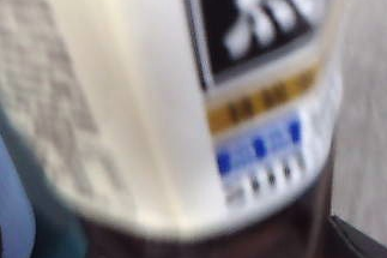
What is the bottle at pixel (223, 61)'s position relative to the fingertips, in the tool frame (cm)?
That's 0.8 cm right, 5.1 cm up and 3.2 cm back.
